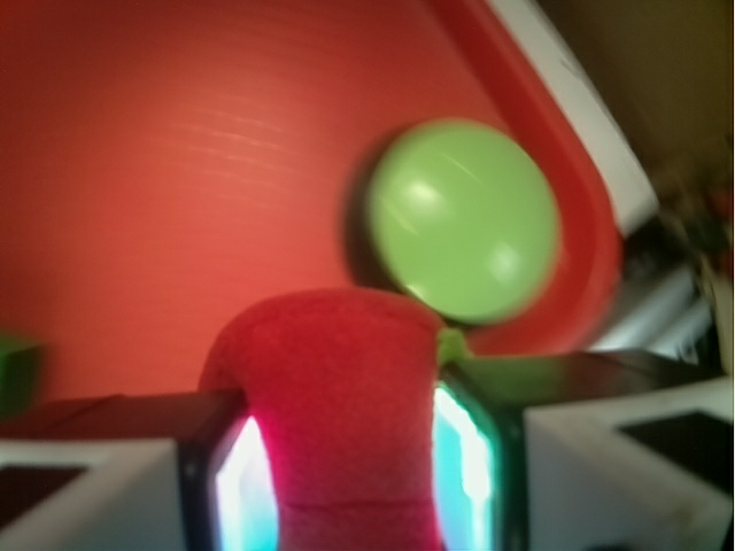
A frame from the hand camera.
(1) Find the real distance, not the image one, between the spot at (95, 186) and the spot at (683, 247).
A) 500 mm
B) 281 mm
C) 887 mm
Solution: B
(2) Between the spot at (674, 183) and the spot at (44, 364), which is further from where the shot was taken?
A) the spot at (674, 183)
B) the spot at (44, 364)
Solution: A
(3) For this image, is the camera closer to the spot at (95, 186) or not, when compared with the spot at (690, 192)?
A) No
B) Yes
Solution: B
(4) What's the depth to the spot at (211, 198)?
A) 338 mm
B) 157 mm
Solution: B
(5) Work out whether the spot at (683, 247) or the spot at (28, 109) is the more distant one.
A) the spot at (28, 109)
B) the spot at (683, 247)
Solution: B
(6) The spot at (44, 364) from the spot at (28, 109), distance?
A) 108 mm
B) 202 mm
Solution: A
